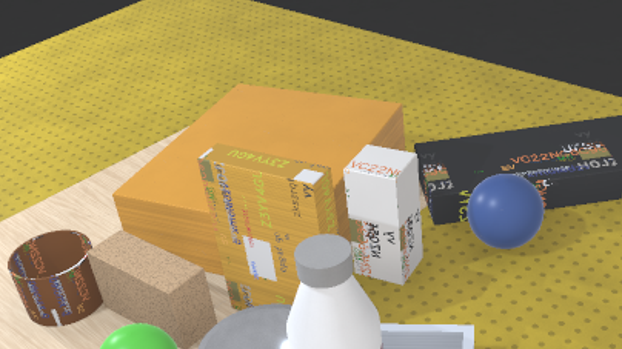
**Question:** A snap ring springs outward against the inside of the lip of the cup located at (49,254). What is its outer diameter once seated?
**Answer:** About 2.4 inches

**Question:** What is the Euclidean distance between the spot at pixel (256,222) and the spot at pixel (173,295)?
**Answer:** About 3.2 inches

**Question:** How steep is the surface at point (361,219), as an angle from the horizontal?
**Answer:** About 90°

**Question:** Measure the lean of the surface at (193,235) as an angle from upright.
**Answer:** About 0°

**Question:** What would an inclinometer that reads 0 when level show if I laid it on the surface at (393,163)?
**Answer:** About 0°

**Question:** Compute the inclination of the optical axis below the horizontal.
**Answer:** About 31°

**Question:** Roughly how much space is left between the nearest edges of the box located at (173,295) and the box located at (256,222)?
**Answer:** About 0.8 inches

